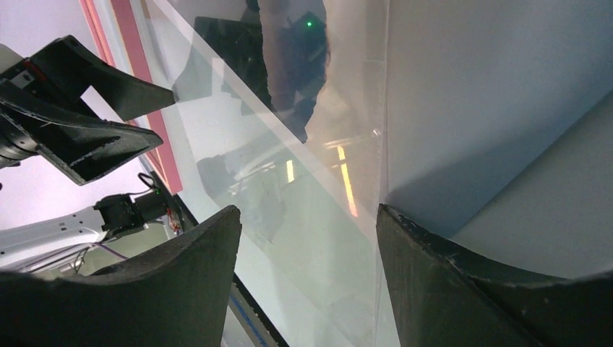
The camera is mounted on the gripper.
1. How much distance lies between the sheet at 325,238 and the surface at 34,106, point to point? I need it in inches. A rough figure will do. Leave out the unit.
10
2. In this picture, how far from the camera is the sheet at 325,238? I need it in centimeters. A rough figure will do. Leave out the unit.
21
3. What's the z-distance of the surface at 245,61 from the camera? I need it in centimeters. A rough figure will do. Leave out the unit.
20
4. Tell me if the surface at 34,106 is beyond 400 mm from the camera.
no
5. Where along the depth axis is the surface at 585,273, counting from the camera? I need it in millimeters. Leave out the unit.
89
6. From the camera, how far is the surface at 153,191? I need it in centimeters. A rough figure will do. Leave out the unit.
71
